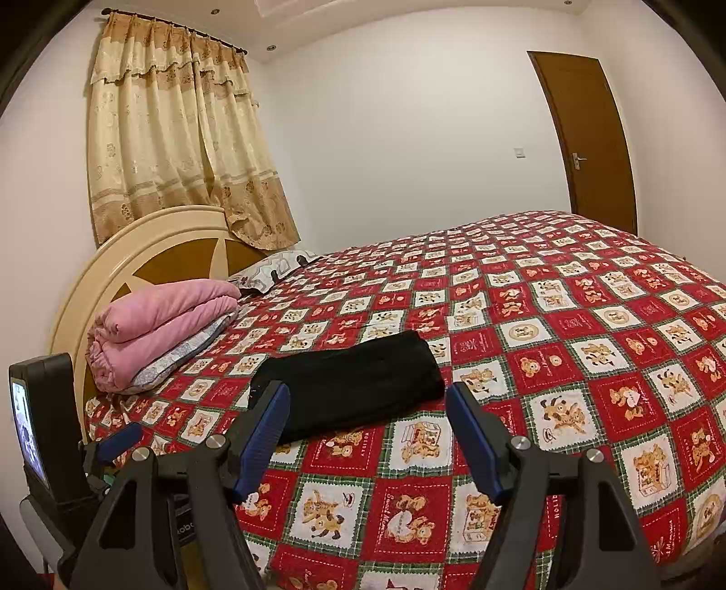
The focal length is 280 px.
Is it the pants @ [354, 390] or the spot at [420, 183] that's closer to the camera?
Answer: the pants @ [354, 390]
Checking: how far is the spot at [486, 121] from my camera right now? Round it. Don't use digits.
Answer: one hundred eighty-four centimetres
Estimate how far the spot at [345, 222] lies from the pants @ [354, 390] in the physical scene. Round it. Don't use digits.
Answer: two hundred thirty centimetres
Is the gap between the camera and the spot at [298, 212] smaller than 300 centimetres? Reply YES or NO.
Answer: YES
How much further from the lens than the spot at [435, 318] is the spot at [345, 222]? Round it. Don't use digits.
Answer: one hundred eighty-nine centimetres
